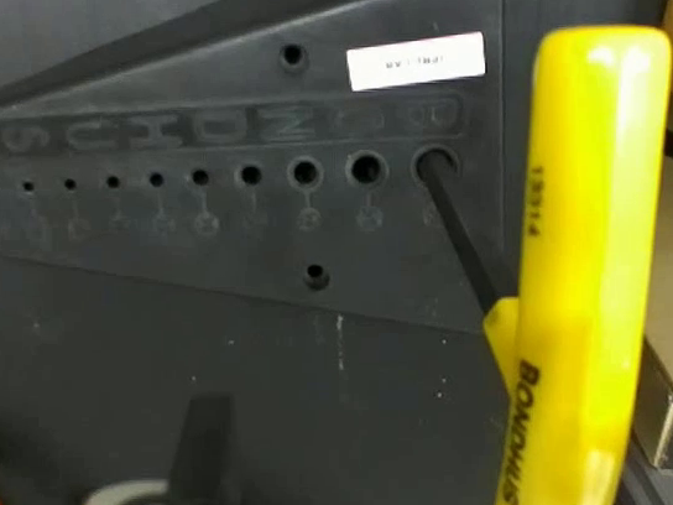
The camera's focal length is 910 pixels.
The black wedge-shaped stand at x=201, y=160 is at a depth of 31.5 centimetres.
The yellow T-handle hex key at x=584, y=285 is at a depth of 13.9 centimetres.
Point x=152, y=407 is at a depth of 38.6 centimetres.
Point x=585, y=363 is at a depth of 14.1 centimetres.
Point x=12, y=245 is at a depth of 33.7 centimetres.
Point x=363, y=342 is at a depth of 38.0 centimetres.
